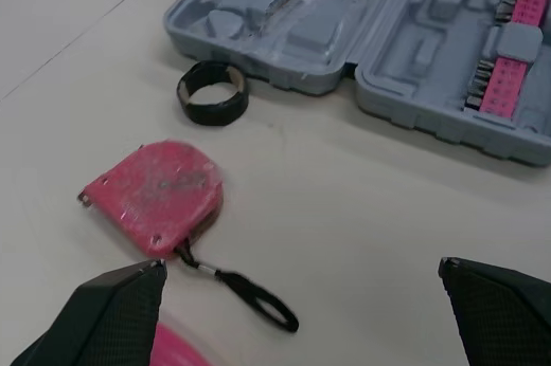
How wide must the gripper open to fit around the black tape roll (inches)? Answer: 1.7
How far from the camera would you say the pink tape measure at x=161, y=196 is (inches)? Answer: 8.1
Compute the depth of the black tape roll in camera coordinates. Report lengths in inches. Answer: 10.4
